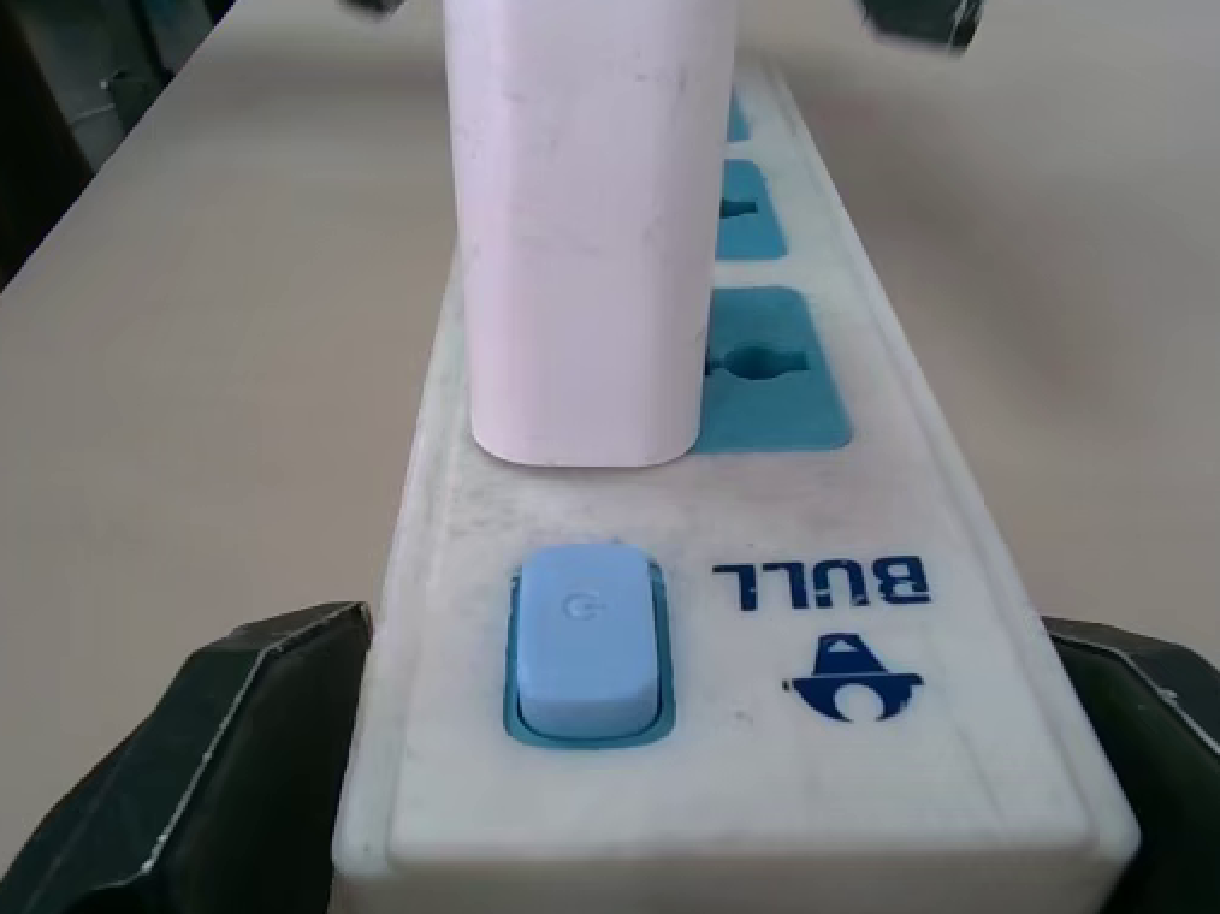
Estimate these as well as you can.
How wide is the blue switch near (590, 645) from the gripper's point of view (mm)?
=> 11 mm
